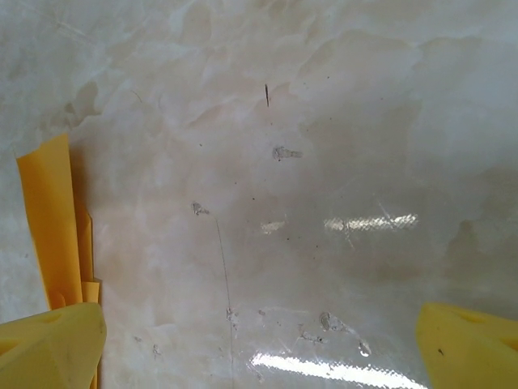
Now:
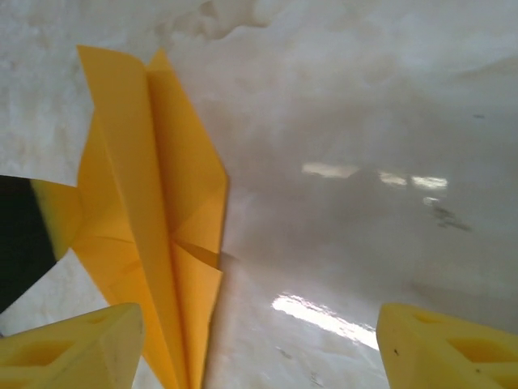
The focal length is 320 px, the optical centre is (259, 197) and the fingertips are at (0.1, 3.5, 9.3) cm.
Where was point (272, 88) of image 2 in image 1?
[107, 152]
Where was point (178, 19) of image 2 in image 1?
[53, 117]
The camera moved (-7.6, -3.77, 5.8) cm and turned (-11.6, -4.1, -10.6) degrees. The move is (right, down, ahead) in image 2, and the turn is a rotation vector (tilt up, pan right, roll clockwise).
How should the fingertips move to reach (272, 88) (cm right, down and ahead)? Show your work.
In image 1: (107, 152)
Lens distortion: small
Without the rotation = (107, 152) rotated by (11.6, 4.1, 10.6) degrees = (143, 59)
Shift in x = 143 - 272 = -129 px
Pixels from centre = 143 - 259 = -116 px
Depth = (focal length × move right - pixels from centre × move ahead) / shift = (320 × (-7.6) - (-116) × 5.8) / (-129) = (-2432 - (-672.8)) / (-129) = -1759.2 / (-129) = 13.6 cm
Right of the camera = (x - centre x) × depth / focal length = (272 - 259) × 13.6 / 320 = 0.6 cm
Down from the camera = (y - centre y) × depth / focal length = (88 - 197) × 13.6 / 320 = -4.6 cm
Offset = (right, down, depth) - fingertips = (0.6, -4.6, 13.6) - (0.1, 3.5, 9.3) = (0.5, -8.1, 4.3) cm
Between the fingers? no
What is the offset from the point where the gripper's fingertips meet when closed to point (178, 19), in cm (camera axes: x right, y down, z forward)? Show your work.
In image 1: (53, 117)
Lens distortion: small
Without the rotation = (53, 117) rotated by (11.6, 4.1, 10.6) degrees = (93, 11)
Shift in x = 93 - 178 = -85 px
Pixels from centre = 93 - 259 = -166 px
Depth = (focal length × move right - pixels from centre × move ahead) / shift = (320 × (-7.6) - (-166) × 5.8) / (-85) = (-2432 - (-962.8)) / (-85) = -1469.2 / (-85) = 17.3 cm
Right of the camera ≈ -4.4 cm
Down from the camera ≈ -9.8 cm
Offset = (right, down, depth) - fingertips = (-4.4, -9.8, 17.3) - (0.1, 3.5, 9.3) = (-4.5, -13.3, 8.0) cm
Between the fingers? no
